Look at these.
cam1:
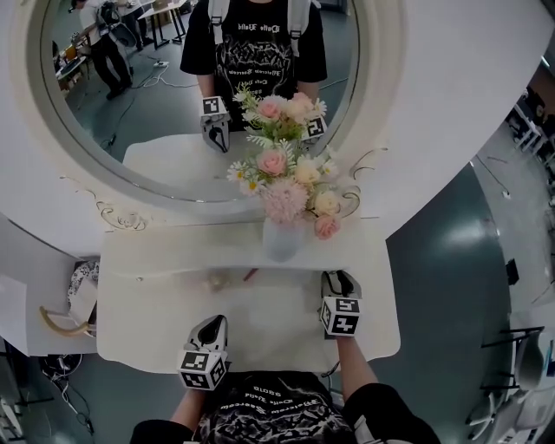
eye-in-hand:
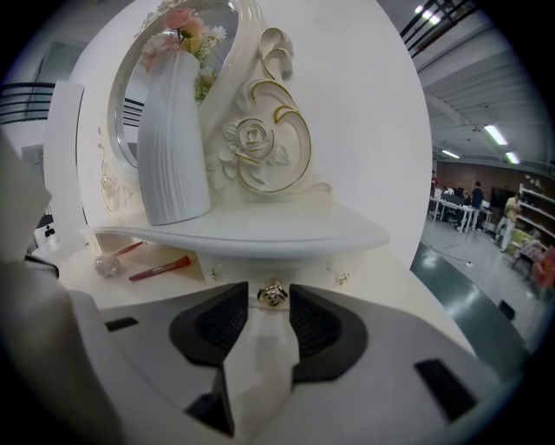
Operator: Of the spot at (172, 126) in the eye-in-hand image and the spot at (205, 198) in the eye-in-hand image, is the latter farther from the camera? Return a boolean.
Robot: true
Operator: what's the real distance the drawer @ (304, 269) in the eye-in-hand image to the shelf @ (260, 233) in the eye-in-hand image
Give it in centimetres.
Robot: 4.6 cm
